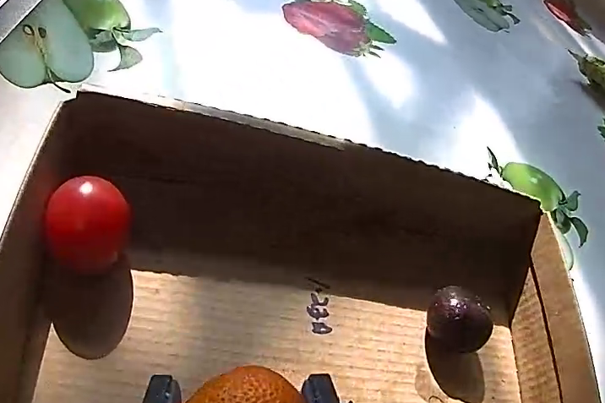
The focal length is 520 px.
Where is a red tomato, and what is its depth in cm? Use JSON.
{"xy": [85, 223], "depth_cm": 15.8}
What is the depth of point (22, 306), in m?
0.153
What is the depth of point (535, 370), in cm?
18.9
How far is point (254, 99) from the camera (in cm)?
24.7
